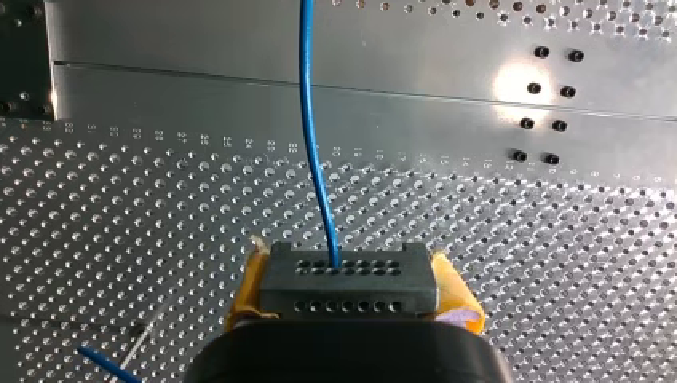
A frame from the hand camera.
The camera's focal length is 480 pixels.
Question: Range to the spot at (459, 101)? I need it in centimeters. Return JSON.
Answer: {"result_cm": 42.5}

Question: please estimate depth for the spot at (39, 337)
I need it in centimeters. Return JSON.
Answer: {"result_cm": 49.8}

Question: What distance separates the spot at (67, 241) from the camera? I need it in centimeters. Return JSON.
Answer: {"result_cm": 46.5}

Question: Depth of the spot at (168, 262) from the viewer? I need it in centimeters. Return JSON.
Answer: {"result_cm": 47.2}

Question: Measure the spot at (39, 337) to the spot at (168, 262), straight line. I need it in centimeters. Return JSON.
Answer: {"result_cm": 16.6}

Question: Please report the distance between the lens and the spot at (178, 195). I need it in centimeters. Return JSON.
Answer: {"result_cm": 45.1}

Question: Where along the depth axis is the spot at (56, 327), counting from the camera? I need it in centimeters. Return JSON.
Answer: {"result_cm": 49.4}

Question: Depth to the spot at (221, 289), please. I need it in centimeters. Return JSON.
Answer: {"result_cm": 48.2}

